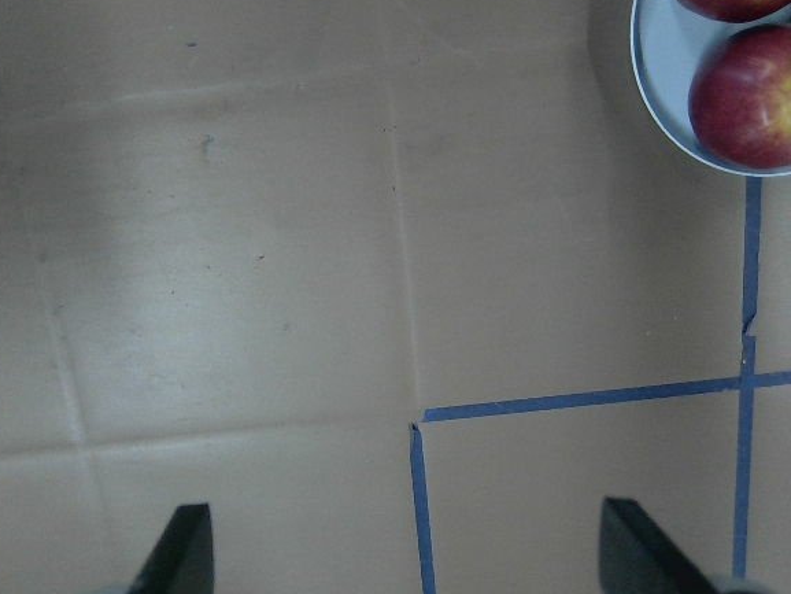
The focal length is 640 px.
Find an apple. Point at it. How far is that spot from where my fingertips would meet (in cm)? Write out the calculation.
Where the fingertips would meet: at (402, 518), depth ≈ 16.0 cm
Apple: at (740, 88), depth ≈ 34.0 cm
Forward = object depth − fingertip depth = 34.0 − 16.0 = 18.0 cm
Right of the fingertips ≈ 19.5 cm
Down from the fingertips ≈ -16.5 cm
Straight-line distance = √(forward² + right² + down²) = √(18.0² + 19.5² + (-16.5)²) = 31.2 cm
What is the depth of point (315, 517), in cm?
48.2
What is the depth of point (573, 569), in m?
0.49
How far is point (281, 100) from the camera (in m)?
0.41
